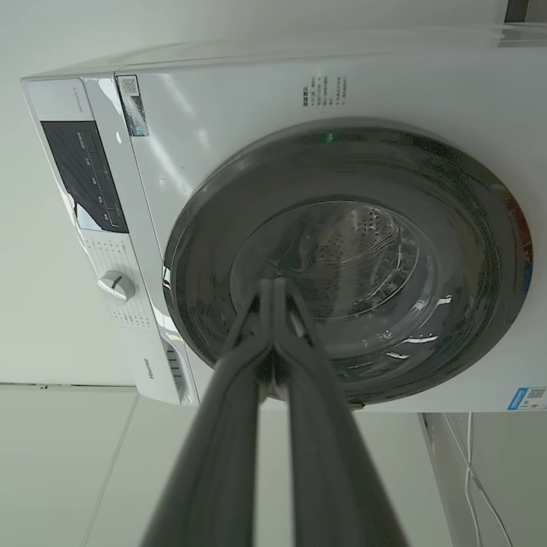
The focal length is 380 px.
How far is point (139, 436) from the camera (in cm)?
143.8
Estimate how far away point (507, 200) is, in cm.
40.3
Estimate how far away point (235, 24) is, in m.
0.873
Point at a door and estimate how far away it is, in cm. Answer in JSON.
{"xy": [346, 265], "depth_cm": 57.8}
